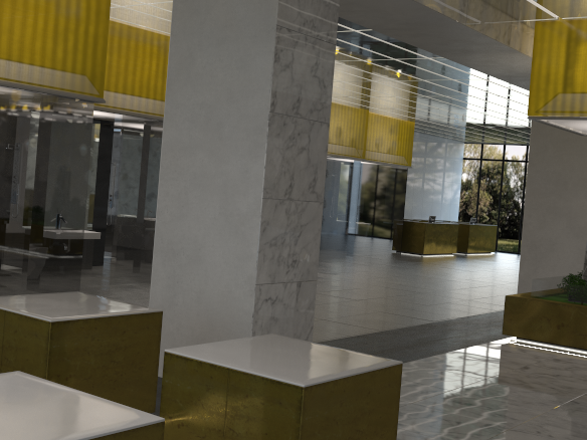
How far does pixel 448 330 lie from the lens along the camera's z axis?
1756 cm

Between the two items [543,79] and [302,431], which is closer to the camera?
[302,431]

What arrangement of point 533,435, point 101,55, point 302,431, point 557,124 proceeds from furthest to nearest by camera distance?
point 557,124 → point 101,55 → point 533,435 → point 302,431

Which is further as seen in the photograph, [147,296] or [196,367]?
[147,296]

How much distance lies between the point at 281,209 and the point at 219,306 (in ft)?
4.53

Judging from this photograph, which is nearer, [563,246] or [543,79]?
[543,79]

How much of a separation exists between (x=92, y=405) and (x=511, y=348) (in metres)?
12.3

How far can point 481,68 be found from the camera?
61.9 ft

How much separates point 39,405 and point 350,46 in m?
16.5

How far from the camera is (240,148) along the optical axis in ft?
33.2

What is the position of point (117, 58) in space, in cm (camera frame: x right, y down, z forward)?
(-386, -356, 1846)

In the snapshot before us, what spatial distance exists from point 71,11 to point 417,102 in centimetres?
1807

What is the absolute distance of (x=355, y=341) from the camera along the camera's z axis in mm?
15069

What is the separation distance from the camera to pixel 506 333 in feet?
55.6

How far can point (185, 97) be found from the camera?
34.8 feet

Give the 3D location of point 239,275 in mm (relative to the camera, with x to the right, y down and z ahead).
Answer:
(-648, 652, 10114)

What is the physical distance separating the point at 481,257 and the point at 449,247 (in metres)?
1.76

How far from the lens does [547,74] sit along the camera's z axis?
16250 millimetres

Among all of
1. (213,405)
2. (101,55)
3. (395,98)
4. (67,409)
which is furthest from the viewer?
(395,98)

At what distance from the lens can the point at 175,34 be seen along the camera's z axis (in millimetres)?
10700

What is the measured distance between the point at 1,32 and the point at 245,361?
957 cm

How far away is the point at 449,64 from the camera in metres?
22.0

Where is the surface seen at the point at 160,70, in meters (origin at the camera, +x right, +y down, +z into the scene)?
(-3.09, -3.48, 19.69)
